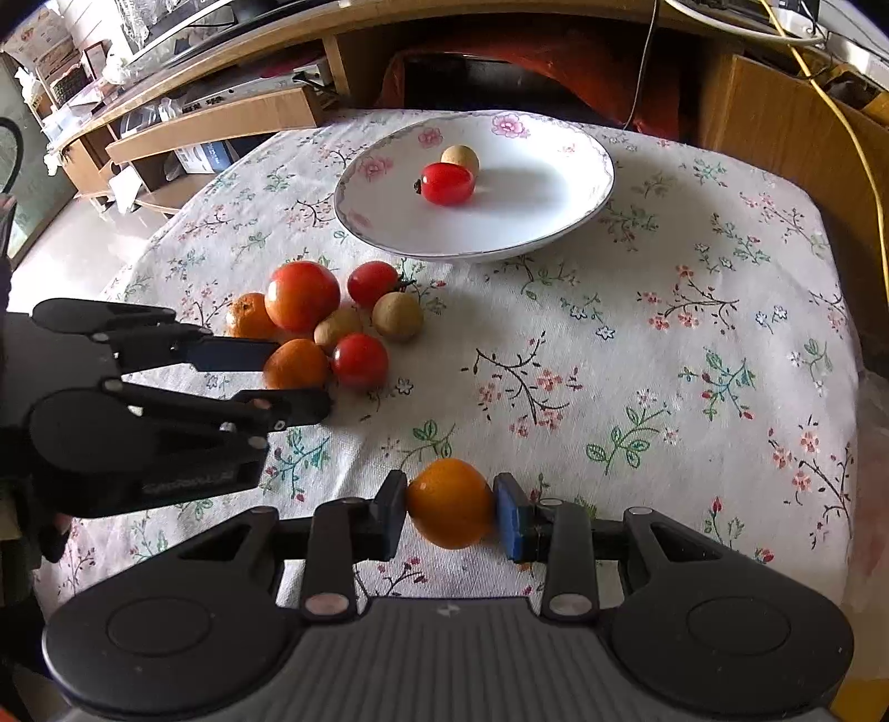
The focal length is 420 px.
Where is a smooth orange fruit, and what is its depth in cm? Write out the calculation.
Location: (449, 500)
Edges: (420, 473), (483, 536)
Apparent size = sqrt((483 - 420)^2 + (536 - 473)^2) = 89 px
Physical size: about 2.9 cm
Distance from the camera = focal length * physical size / apparent size = 420 * 2.9 / 89 = 13.7 cm
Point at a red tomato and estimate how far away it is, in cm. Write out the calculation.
Location: (359, 364)
Edges: (332, 355), (388, 367)
Apparent size = sqrt((388 - 332)^2 + (367 - 355)^2) = 57 px
Physical size: about 2.7 cm
Distance from the camera = focal length * physical size / apparent size = 420 * 2.7 / 57 = 19.9 cm
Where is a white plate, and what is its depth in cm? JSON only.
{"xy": [544, 176], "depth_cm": 25.9}
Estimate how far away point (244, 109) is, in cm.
38.9
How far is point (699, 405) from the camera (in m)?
0.167
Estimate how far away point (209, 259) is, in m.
0.284
